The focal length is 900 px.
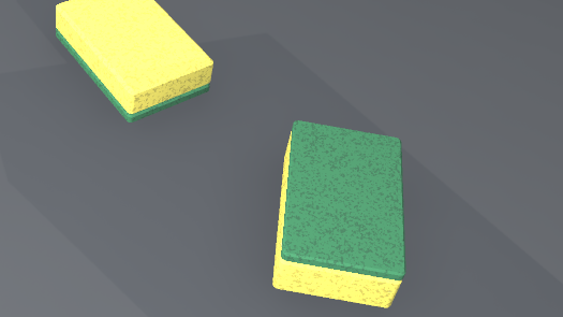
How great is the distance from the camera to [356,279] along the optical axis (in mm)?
430

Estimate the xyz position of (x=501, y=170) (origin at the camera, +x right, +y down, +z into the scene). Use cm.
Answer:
(12.5, 0.6, 52.5)

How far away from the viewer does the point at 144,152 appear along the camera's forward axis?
0.486 meters

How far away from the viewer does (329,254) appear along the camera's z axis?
0.424 metres

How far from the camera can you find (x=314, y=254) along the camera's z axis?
423 millimetres

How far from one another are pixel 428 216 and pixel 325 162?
0.069 m

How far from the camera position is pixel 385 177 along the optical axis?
0.463 metres

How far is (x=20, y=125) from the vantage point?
19.02 inches

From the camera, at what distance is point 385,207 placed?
450 millimetres

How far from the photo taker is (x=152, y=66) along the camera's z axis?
0.497 metres

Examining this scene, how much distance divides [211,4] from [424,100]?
149 mm

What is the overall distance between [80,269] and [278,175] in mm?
121

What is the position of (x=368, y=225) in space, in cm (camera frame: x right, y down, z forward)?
(4.2, 3.2, 44.0)

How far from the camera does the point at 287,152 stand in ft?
1.582

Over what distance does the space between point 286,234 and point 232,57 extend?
16.0cm

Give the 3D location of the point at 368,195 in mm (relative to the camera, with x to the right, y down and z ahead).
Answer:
(43, 18, 453)
